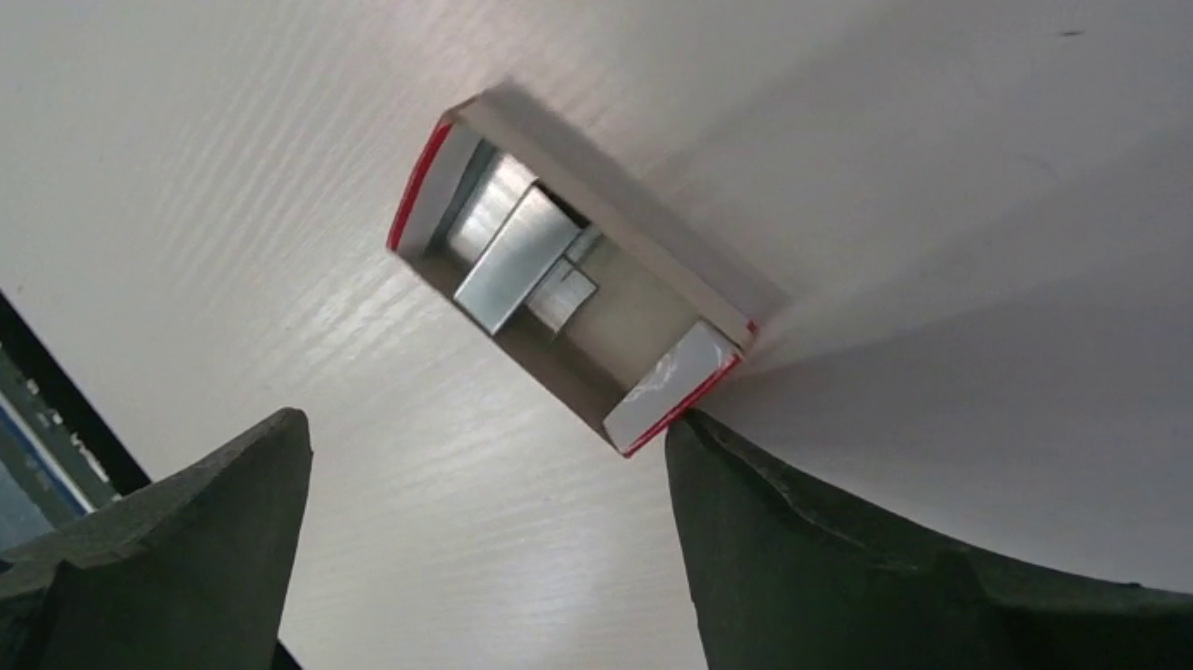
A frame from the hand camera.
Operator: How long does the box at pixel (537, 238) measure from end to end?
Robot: Roughly 6.9 centimeters.
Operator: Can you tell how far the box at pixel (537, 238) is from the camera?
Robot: Roughly 13.9 centimeters.
